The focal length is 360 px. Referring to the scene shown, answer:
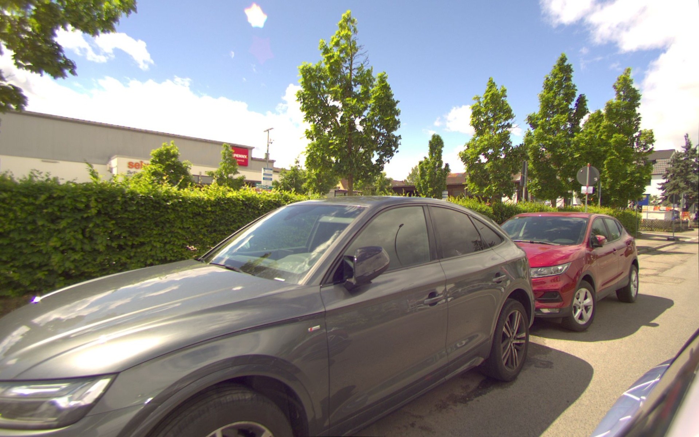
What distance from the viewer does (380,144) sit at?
859cm

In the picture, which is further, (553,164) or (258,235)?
(553,164)

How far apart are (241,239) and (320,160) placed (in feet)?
19.2

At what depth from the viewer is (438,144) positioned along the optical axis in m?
41.8

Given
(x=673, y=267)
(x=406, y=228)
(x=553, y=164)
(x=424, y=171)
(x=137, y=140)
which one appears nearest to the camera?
(x=406, y=228)

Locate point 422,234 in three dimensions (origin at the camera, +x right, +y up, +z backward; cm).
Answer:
(61, -15, -285)

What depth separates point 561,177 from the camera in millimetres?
18327

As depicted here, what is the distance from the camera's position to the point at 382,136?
8250 mm

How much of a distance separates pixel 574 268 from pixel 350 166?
477 centimetres

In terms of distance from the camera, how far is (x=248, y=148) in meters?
43.8

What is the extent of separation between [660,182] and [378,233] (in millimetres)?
76044

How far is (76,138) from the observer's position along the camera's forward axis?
33.2m

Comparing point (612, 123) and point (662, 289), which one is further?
point (612, 123)

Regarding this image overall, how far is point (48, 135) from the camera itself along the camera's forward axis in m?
31.9

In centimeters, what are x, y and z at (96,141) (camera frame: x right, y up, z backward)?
(-2346, 667, -3418)

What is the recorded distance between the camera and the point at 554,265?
4.74 metres

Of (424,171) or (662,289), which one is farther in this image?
(424,171)

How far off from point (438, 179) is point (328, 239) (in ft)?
128

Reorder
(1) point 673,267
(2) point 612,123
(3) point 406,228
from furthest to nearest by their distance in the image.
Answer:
(2) point 612,123, (1) point 673,267, (3) point 406,228

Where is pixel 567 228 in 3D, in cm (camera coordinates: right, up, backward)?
(450, -28, -732)

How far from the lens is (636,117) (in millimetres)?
23120

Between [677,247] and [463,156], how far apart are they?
497 inches

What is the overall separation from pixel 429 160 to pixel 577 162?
26.4 meters
